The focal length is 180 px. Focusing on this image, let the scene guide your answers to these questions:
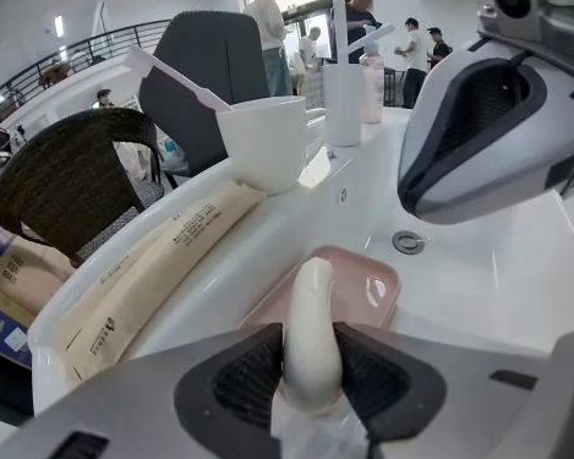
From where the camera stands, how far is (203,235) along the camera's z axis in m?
0.118

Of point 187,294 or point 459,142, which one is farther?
point 187,294

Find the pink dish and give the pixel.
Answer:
[380, 285]

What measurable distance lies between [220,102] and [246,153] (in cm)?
4.9

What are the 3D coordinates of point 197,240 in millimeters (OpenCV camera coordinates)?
(-58, 7, 115)

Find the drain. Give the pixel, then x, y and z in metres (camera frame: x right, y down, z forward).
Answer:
(405, 242), at (0.216, 0.024, 0.296)

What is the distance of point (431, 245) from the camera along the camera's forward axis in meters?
0.280

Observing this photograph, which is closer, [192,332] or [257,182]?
[192,332]

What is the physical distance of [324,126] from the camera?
11.02 inches

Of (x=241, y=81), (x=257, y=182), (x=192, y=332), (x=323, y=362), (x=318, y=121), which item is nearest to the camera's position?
(x=323, y=362)

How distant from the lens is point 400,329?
0.195 metres

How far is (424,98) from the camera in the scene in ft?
0.236

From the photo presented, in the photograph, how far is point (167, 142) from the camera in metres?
0.451

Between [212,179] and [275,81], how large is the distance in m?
1.430

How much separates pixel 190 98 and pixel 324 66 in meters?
0.384

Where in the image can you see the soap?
(312, 321)

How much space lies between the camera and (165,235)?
11.4 centimetres

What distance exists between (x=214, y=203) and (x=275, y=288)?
0.273ft

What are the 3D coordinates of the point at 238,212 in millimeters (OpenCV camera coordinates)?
(-37, -13, 137)

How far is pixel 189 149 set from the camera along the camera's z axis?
47.6 centimetres
